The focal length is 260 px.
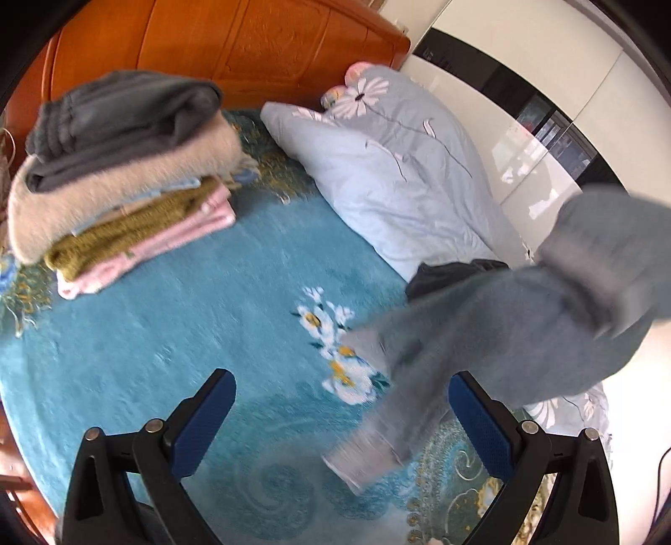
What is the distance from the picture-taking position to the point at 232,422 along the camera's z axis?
24.5cm

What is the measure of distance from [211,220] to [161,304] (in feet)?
0.54

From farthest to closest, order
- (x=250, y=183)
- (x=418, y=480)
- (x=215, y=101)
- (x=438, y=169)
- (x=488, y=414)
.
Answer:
(x=438, y=169) > (x=250, y=183) > (x=418, y=480) > (x=215, y=101) > (x=488, y=414)

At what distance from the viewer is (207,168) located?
250 mm

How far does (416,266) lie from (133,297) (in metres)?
0.50

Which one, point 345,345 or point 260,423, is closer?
point 260,423

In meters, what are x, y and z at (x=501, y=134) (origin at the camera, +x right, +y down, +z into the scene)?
(0.985, -0.962, 1.107)

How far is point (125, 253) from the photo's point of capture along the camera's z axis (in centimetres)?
25.1

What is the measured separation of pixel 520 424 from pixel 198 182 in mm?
369

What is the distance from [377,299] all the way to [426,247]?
0.19 m

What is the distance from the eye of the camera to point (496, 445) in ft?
0.20

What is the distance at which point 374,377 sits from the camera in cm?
36.1

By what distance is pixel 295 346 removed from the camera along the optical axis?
0.34 m

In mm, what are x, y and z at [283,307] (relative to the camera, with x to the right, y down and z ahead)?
(-80, 20, 366)

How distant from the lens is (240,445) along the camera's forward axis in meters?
0.23

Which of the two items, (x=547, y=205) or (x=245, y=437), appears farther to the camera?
(x=547, y=205)

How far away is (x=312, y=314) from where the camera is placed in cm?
38.1

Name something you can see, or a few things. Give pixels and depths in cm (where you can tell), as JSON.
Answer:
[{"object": "pale blue flowered quilt", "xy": [399, 176], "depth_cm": 52.8}, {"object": "teal bed cover", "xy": [167, 335], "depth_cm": 26.2}, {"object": "orange wooden headboard", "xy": [251, 45]}, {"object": "dark garment", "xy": [448, 273], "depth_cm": 43.9}]
